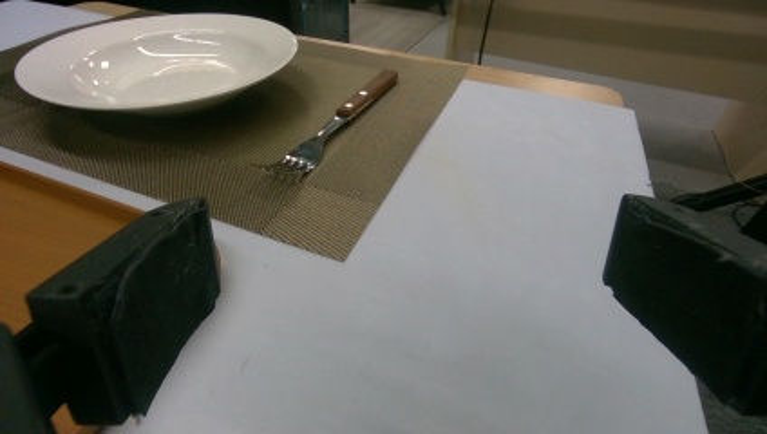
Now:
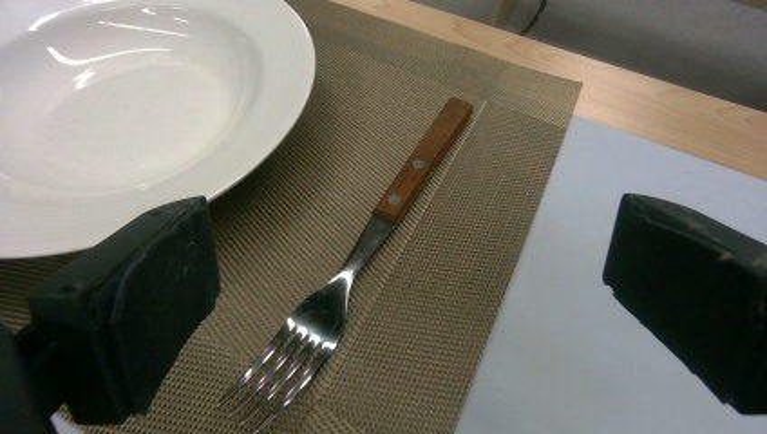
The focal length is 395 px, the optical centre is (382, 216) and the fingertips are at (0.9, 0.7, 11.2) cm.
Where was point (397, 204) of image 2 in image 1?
[350, 107]
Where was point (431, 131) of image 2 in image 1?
[372, 81]
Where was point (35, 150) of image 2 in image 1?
[129, 92]
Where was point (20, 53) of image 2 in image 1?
[125, 49]
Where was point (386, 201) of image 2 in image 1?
[344, 106]
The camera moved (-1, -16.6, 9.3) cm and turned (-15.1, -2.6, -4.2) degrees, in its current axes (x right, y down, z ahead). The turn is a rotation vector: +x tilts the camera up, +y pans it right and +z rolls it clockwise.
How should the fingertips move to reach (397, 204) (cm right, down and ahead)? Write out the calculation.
Same point in image 1: (350, 107)
Lens distortion: small
Without the rotation = (350, 107) rotated by (15.1, 2.6, 4.2) degrees = (378, -18)
Shift in y = -18 − 204 = -222 px
Pixels from centre = -18 − 216 = -234 px
Depth = (focal length × move down − pixels from centre × move ahead) ÷ shift = (395 × (-16.6) − (-234) × 9.3) ÷ (-222) = (-6557 − (-2176.2)) ÷ (-222) = -4380.8 ÷ (-222) = 19.7 cm
Right of the camera = (x − centre x) × depth ÷ focal length = (397 − 382) × 19.7 ÷ 395 = 0.7 cm
Down from the camera = (y − centre y) × depth ÷ focal length = (204 − 216) × 19.7 ÷ 395 = -0.6 cm
Offset = (right, down, depth) − fingertips = (0.7, -0.6, 19.7) − (0.9, 0.7, 11.2) = (-0.2, -1.3, 8.5) cm
Between the fingers? no
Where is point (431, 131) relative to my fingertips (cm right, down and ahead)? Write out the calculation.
Same point in image 1: (372, 81)
Lens distortion: small
Without the rotation = (372, 81) rotated by (15.1, 2.6, 4.2) degrees = (405, -50)
Shift in y = -50 − 131 = -181 px
Pixels from centre = -50 − 216 = -266 px
Depth = (focal length × move down − pixels from centre × move ahead) ÷ shift = (395 × (-16.6) − (-266) × 9.3) ÷ (-181) = (-6557 − (-2473.8)) ÷ (-181) = -4083.2 ÷ (-181) = 22.6 cm
Right of the camera = (x − centre x) × depth ÷ focal length = (431 − 382) × 22.6 ÷ 395 = 2.8 cm
Down from the camera = (y − centre y) × depth ÷ focal length = (131 − 216) × 22.6 ÷ 395 = -4.9 cm
Offset = (right, down, depth) − fingertips = (2.8, -4.9, 22.6) − (0.9, 0.7, 11.2) = (1.9, -5.6, 11.4) cm
Between the fingers? no
